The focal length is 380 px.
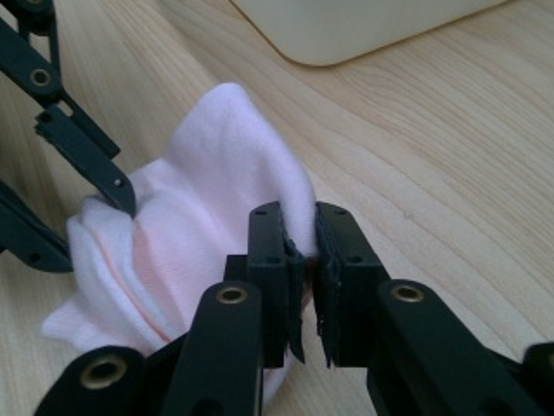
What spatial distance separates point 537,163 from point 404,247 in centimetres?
7.9

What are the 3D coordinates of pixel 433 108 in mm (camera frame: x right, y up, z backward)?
(77, 49, -186)

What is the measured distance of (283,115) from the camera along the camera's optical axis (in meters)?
0.18

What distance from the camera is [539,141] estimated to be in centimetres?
17.6

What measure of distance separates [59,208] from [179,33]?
0.409ft

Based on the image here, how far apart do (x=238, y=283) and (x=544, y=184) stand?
0.15 meters

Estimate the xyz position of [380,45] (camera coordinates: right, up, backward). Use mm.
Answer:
(55, 87, -202)

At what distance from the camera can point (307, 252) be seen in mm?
90

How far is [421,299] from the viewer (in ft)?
0.22

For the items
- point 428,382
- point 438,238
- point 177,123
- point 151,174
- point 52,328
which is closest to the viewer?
point 428,382

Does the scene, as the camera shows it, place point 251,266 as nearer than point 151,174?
Yes

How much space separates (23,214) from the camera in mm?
111

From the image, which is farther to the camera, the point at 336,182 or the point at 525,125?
the point at 525,125

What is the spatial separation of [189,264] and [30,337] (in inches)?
2.91

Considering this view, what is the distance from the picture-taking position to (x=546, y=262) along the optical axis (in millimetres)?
142

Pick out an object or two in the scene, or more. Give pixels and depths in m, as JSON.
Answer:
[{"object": "cloth", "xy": [281, 186], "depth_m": 0.097}]

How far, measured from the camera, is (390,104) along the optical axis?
187mm

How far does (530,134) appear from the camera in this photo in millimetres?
179
